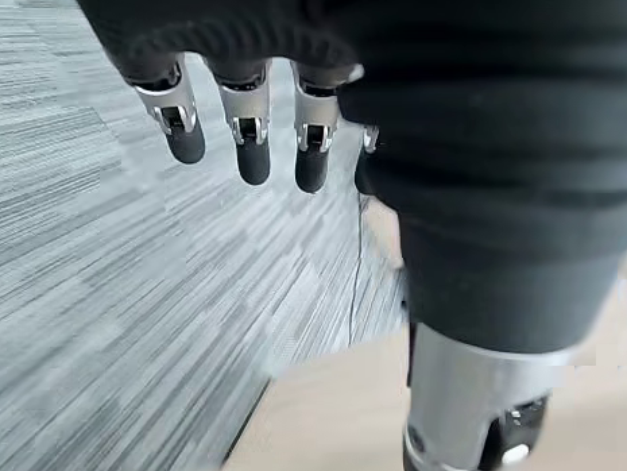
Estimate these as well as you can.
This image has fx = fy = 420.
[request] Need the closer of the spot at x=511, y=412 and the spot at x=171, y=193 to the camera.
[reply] spot at x=511, y=412
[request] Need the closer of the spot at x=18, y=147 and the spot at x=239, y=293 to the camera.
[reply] spot at x=18, y=147
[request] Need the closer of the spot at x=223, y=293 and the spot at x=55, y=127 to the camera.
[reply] spot at x=55, y=127
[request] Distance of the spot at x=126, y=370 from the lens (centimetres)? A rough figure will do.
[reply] 78
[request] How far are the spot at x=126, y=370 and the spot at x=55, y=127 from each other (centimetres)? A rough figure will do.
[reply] 55
